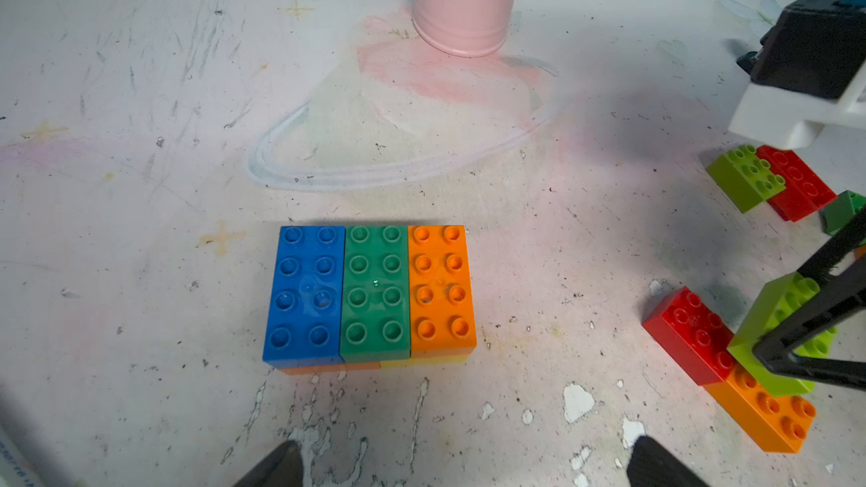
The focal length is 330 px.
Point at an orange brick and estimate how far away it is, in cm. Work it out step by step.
Pixel: (439, 270)
Edge pixels: (440, 226), (444, 355)
Apparent size = sqrt((444 - 440)^2 + (355 - 226)^2) = 129 px
True size: about 6.4 cm
Distance = focal length * true size / apparent size = 330 * 6.4 / 129 = 16.4 cm
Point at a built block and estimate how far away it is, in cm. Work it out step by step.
Pixel: (303, 330)
Edge pixels: (302, 366), (305, 226)
Apparent size = sqrt((305 - 302)^2 + (366 - 226)^2) = 140 px
True size: about 6.5 cm
Distance = focal length * true size / apparent size = 330 * 6.5 / 140 = 15.3 cm
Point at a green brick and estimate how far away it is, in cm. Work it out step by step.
Pixel: (376, 315)
Edge pixels: (374, 226), (374, 362)
Apparent size = 362 - 226 = 136 px
True size: about 6.5 cm
Distance = focal length * true size / apparent size = 330 * 6.5 / 136 = 15.8 cm
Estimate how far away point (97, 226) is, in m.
0.197
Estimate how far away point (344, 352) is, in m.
0.152
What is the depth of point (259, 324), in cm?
18.8
